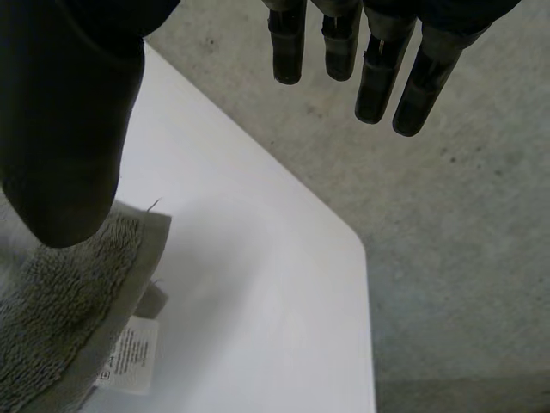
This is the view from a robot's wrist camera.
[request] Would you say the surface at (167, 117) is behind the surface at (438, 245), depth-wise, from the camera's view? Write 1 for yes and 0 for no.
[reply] 0
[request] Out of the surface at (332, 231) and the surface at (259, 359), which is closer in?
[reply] The surface at (259, 359) sits closer.
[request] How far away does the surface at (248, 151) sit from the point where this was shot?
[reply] The camera is 57.2 cm from the surface at (248, 151).
